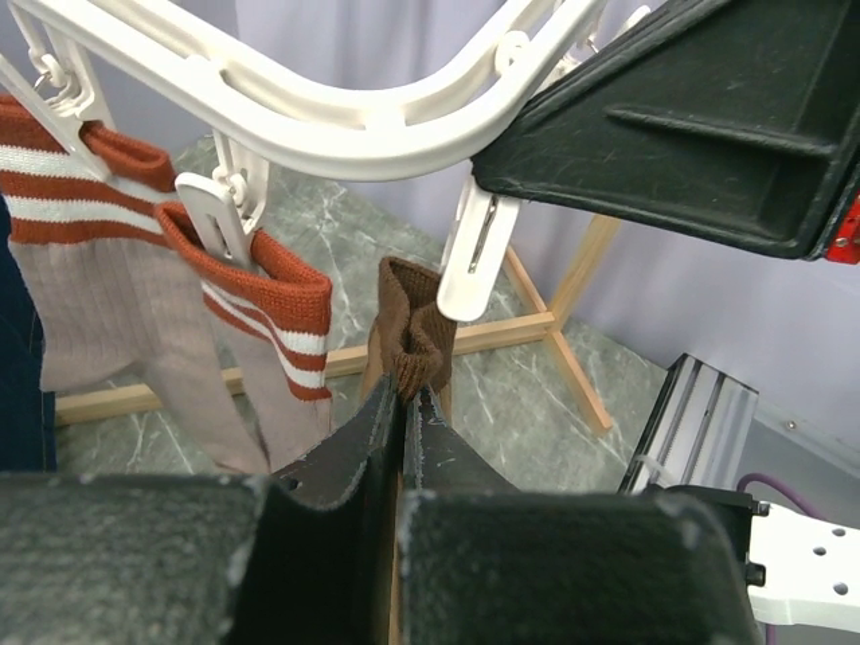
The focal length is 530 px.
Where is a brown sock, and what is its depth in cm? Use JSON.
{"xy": [410, 329], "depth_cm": 14.9}
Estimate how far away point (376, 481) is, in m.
0.08
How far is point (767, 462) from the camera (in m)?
0.56
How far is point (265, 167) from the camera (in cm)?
13.8
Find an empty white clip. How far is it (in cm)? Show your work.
Pixel: (473, 247)
Edge pixels: (455, 319), (493, 195)
Span in the image = √((493 − 455)² + (319 − 195)²) = 130 px
Actual span ≈ 3.7 cm
Distance from the camera = focal length × actual span / span in the image = 530 × 3.7 / 130 = 15.1 cm
